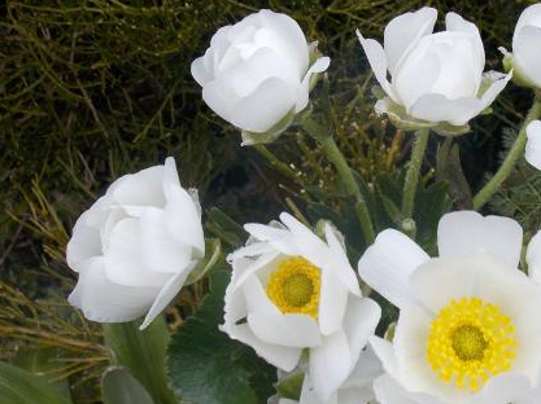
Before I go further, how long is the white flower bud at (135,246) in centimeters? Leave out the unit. 4.2
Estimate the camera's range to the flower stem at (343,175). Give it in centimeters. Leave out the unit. 25.2
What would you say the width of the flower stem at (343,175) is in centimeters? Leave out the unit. 0.4
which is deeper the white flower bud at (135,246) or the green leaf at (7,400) green leaf
